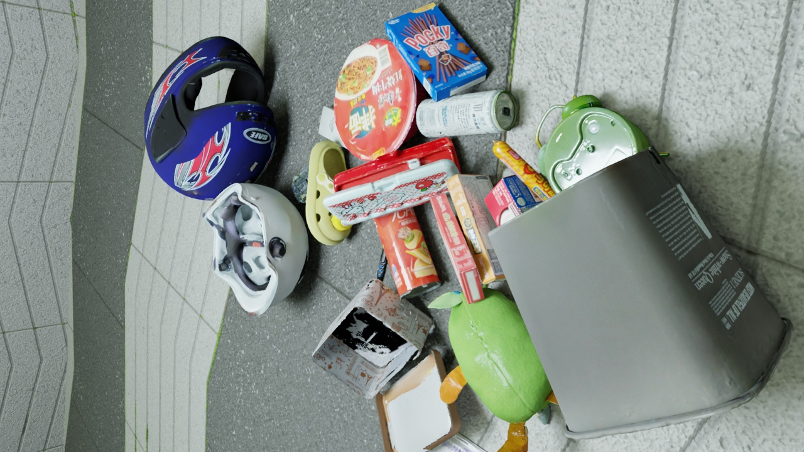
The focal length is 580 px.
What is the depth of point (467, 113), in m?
0.791
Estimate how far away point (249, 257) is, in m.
1.085
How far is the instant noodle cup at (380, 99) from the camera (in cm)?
93.6
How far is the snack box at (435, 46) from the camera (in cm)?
84.1
